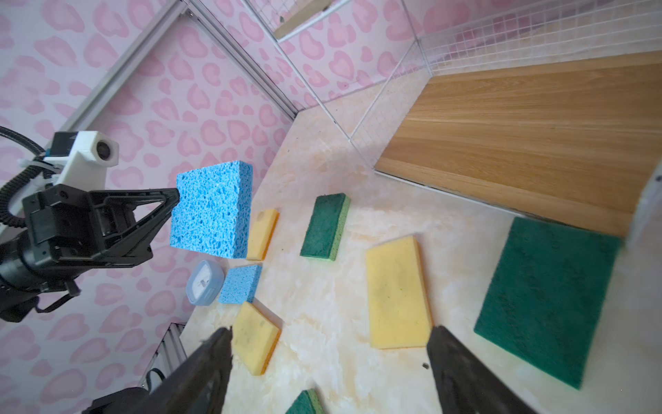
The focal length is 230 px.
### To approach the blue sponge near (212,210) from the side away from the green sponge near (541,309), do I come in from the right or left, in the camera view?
left

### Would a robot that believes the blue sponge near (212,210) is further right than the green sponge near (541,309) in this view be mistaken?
yes

